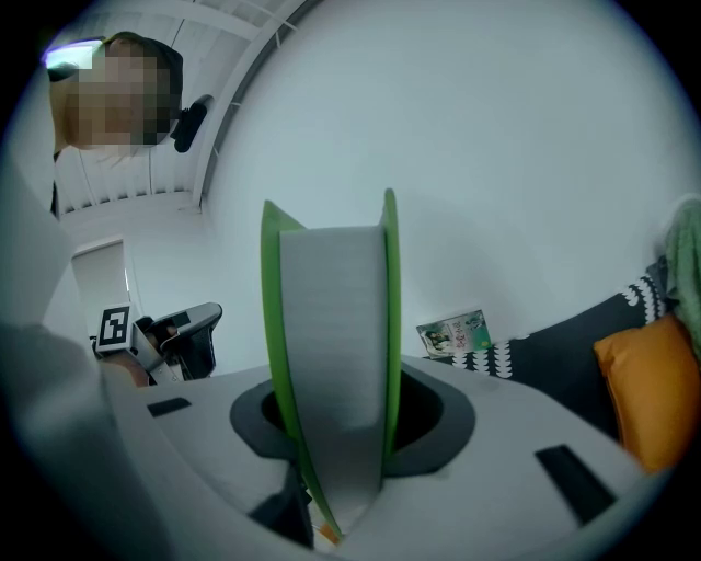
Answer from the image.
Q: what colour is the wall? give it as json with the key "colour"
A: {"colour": "white"}
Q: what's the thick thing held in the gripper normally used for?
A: reading
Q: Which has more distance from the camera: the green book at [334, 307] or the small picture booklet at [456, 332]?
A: The small picture booklet
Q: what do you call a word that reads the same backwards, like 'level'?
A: a word like that is called a palindrome.
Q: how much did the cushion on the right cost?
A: i can't tell what the cushion cost from a photo.
